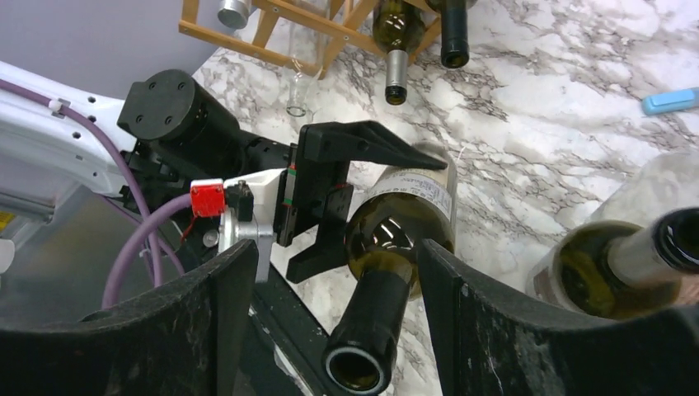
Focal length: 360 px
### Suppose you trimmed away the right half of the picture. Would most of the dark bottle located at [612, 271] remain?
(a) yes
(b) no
b

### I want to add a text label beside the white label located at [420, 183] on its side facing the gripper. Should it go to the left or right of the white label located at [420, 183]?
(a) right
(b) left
b

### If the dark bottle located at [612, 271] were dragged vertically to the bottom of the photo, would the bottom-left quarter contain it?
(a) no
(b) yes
a

